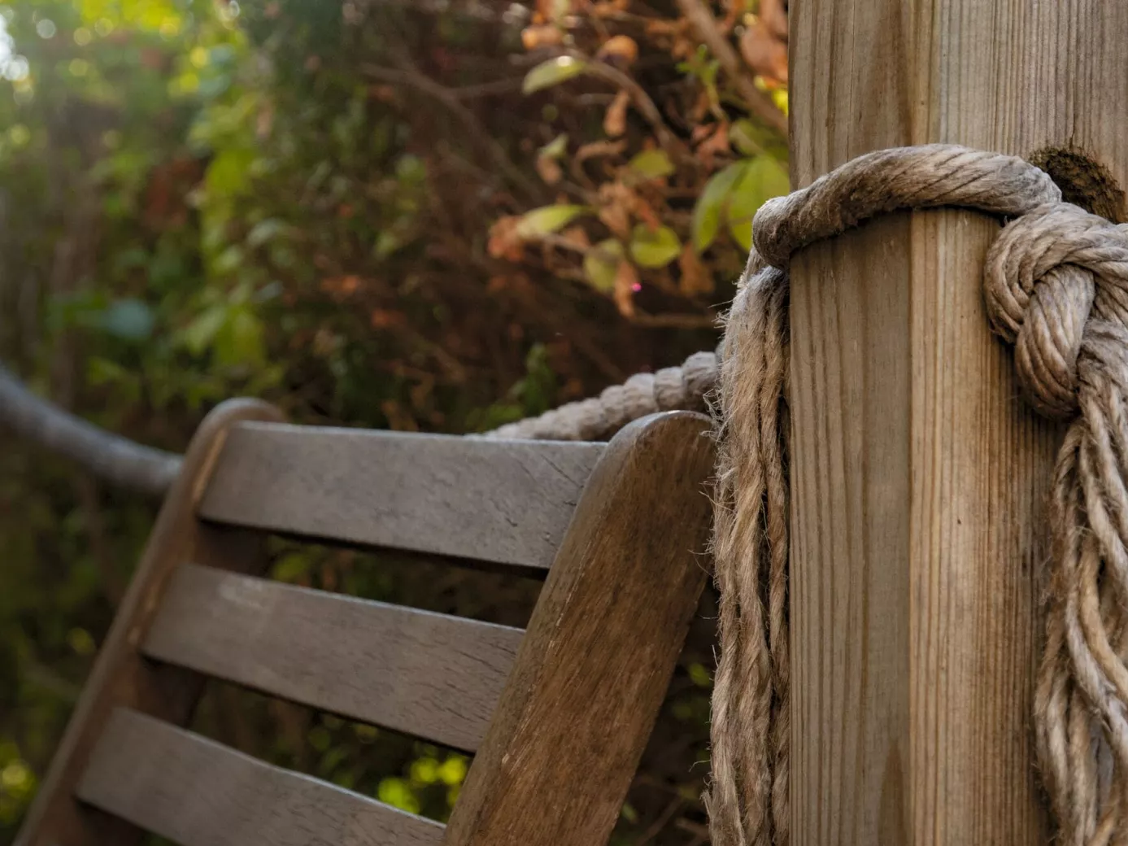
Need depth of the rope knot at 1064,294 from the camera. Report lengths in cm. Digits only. 54.2
